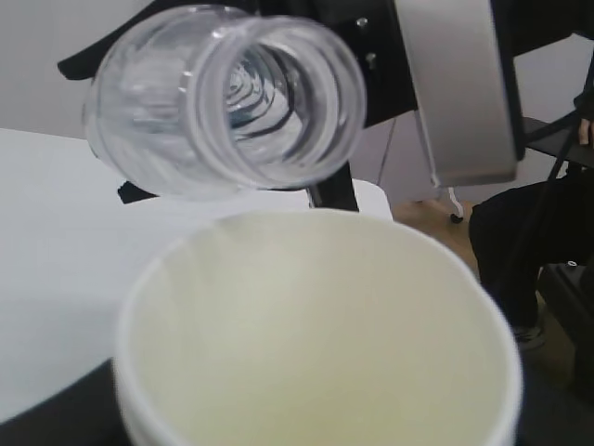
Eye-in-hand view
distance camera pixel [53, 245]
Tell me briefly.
Looking through the camera, pixel [53, 245] is about 34.5 cm away.
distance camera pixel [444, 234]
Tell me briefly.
Looking through the camera, pixel [444, 234] is about 215.9 cm away.
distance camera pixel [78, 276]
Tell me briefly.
Looking through the camera, pixel [78, 276] is about 32.0 cm away.
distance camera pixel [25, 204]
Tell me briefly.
Looking through the camera, pixel [25, 204] is about 38.8 cm away.
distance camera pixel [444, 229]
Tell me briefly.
Looking through the camera, pixel [444, 229] is about 221.1 cm away.
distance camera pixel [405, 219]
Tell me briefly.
Looking through the camera, pixel [405, 219] is about 220.2 cm away.
